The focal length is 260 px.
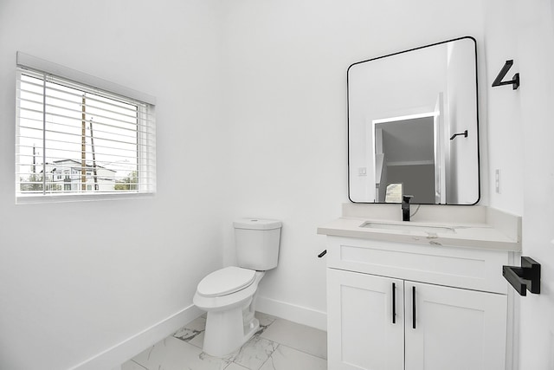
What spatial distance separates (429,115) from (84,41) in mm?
2058

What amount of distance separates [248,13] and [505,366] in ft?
9.22

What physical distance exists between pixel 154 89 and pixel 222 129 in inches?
27.1

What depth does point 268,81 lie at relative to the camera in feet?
7.06

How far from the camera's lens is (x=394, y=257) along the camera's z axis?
3.96ft

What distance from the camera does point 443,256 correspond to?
1.11 meters

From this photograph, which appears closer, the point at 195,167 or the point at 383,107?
the point at 383,107

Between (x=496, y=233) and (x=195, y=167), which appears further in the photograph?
(x=195, y=167)

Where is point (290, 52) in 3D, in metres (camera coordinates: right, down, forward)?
(0.11, -1.07, 2.06)

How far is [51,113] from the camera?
1.31 metres

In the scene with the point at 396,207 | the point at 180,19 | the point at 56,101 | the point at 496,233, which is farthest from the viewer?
the point at 180,19

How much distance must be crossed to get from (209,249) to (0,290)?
127cm

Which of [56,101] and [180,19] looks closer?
[56,101]

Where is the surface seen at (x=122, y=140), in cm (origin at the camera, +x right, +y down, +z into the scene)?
(-102, -29, 169)

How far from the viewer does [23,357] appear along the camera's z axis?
1192mm

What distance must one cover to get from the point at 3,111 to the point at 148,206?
2.77 feet

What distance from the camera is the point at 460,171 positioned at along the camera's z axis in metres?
1.49

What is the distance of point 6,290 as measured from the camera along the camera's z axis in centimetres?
114

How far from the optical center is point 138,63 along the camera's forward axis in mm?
1693

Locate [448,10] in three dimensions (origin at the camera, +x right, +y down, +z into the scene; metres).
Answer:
(1.03, -1.04, 1.53)

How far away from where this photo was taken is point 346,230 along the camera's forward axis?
4.24ft

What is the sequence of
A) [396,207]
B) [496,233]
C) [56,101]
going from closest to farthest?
[496,233]
[56,101]
[396,207]

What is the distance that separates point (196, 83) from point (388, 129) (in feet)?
5.08
